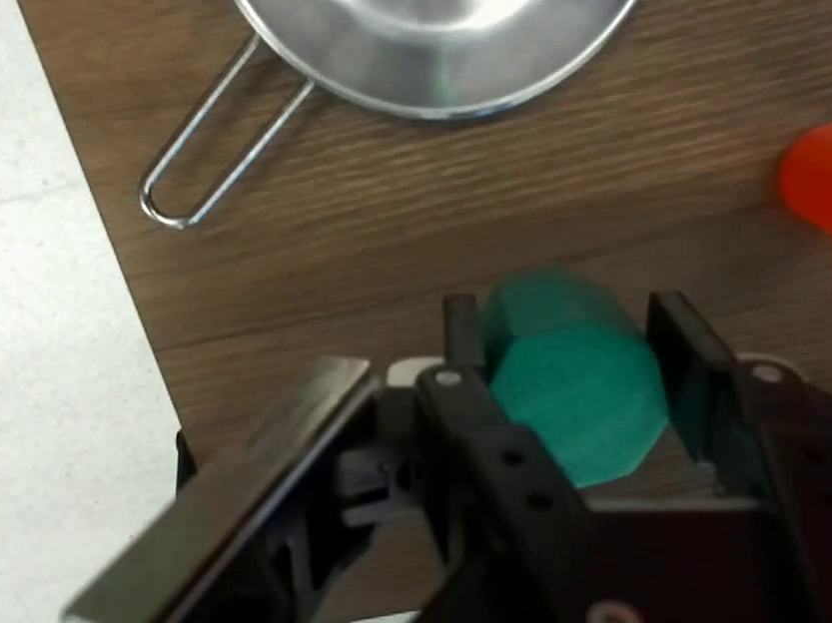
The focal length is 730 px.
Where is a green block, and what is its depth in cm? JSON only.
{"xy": [576, 381], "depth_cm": 14.9}
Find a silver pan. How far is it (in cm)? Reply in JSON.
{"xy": [434, 7], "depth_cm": 23.6}
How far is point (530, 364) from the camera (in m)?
0.149
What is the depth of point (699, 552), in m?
0.088
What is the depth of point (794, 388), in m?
0.122
